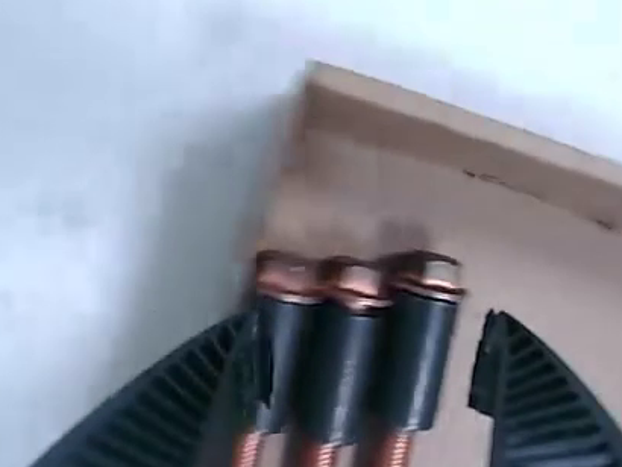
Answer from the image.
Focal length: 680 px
Depth reading at the surface at (390, 343)? Answer in millimetres. 176 millimetres
Depth reading at the surface at (416, 176)? Answer in millimetres. 187 millimetres
Depth reading at the box at (533, 170)? Answer in millimetres. 155 millimetres
Depth reading at the surface at (534, 316)? Answer in millimetres. 195 millimetres
Depth reading at the surface at (97, 244)? Answer in millimetres. 183 millimetres
Depth reading at the surface at (226, 440)? Answer in millimetres. 110 millimetres
please estimate depth for the surface at (466, 276)
Answer in millimetres. 191 millimetres
